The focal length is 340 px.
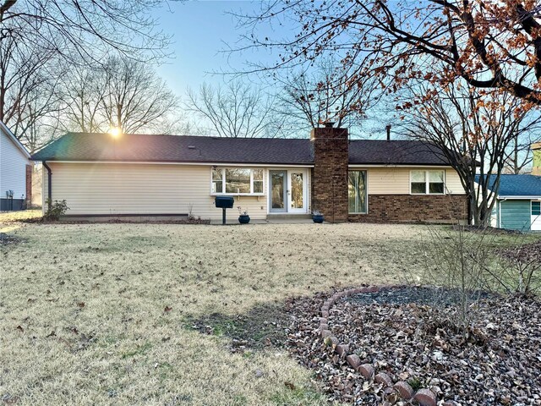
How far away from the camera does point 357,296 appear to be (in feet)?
14.3

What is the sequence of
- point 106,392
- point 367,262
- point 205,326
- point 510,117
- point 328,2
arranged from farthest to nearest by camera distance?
point 510,117 > point 367,262 > point 328,2 > point 205,326 > point 106,392

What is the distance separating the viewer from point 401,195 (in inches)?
645

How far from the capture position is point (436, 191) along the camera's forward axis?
54.6 feet

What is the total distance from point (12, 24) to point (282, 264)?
7154mm

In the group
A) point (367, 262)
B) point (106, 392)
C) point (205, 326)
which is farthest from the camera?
point (367, 262)

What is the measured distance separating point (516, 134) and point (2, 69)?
1866 centimetres

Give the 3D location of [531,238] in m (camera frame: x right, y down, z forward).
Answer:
(7.94, 1.07, 10.36)

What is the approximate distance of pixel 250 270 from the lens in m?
5.99

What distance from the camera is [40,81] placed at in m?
8.61

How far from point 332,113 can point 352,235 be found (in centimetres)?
590

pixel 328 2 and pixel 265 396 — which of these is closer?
pixel 265 396

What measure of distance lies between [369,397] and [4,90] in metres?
26.2

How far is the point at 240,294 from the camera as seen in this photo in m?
4.61

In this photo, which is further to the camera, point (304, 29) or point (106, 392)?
point (304, 29)

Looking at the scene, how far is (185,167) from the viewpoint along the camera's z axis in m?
15.1

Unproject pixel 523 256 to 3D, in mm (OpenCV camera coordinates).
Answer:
(5220, 1107, 7012)

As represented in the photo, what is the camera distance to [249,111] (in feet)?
101

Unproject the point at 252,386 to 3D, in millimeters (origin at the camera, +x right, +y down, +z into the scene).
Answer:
(-129, 1301, 2418)

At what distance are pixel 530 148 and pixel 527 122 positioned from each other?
2626 mm

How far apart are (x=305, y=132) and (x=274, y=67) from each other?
68.8ft

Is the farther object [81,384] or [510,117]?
[510,117]

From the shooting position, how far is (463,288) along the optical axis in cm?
283
